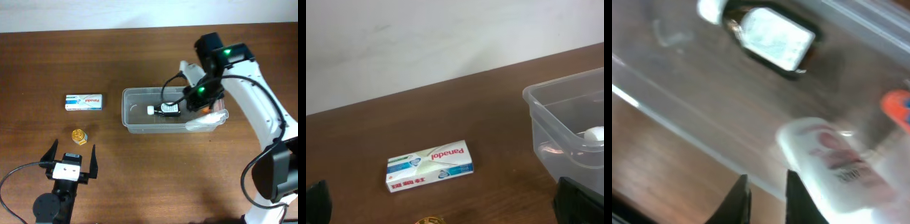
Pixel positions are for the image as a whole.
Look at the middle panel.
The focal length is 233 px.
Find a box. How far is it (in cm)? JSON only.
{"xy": [429, 167], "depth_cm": 32.5}
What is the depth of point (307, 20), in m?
0.532
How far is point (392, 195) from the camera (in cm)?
32.7
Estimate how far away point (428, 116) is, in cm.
49.6
